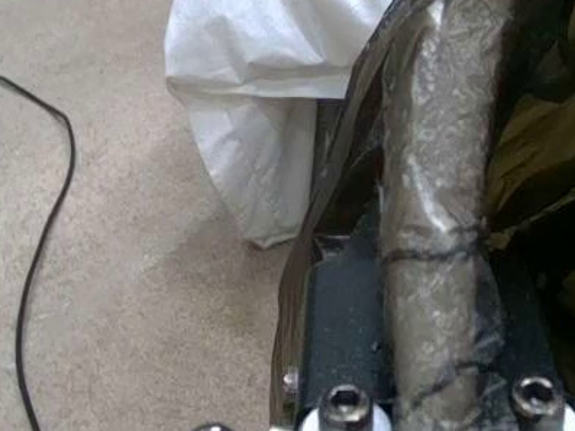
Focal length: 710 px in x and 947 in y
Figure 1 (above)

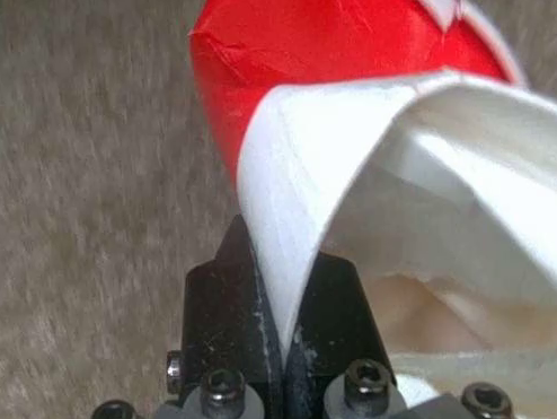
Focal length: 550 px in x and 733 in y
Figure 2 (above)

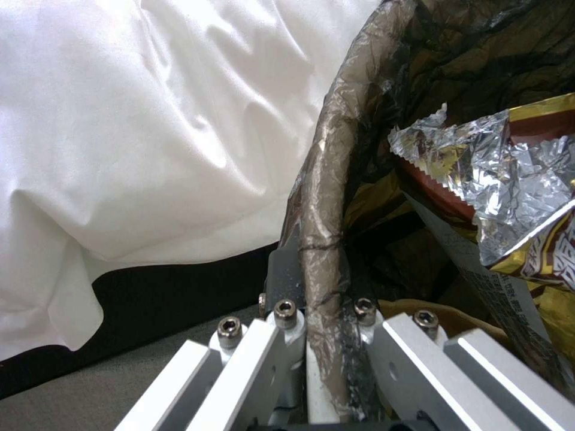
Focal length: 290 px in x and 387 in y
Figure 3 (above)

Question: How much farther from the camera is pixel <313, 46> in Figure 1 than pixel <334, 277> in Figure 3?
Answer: 45.5 centimeters

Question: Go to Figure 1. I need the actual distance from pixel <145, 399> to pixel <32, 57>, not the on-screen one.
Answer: about 64.9 centimeters

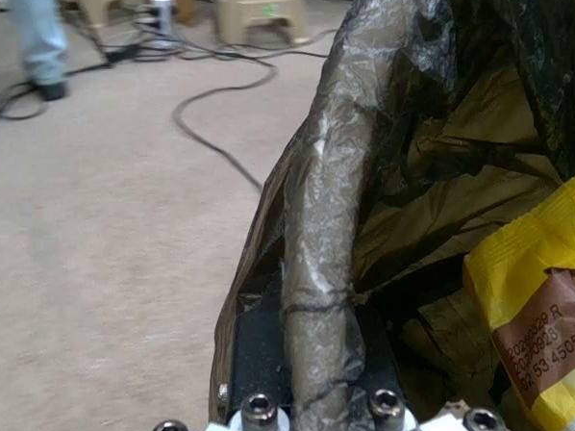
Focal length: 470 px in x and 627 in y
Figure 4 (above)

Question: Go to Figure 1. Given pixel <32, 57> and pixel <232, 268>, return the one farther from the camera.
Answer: pixel <32, 57>

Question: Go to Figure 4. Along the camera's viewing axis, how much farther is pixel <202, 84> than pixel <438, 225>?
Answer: about 133.1 centimeters

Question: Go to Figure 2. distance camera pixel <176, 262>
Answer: about 15.5 centimeters

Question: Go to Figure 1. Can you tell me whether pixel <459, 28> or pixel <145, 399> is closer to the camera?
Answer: pixel <459, 28>

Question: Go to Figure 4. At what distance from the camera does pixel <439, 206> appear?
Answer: about 21.0 centimeters

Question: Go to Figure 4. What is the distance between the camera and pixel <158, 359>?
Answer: about 67.8 centimeters

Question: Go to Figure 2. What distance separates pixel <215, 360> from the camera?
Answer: about 9.8 centimeters

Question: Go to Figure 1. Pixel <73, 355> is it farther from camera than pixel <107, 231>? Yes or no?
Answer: no

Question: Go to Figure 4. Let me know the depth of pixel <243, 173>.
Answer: about 110.8 centimeters

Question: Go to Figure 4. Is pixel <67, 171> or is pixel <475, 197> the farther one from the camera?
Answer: pixel <67, 171>

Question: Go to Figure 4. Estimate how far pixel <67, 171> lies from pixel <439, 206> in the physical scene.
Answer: about 105.3 centimeters

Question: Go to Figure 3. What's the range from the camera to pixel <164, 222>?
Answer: about 24.8 centimeters

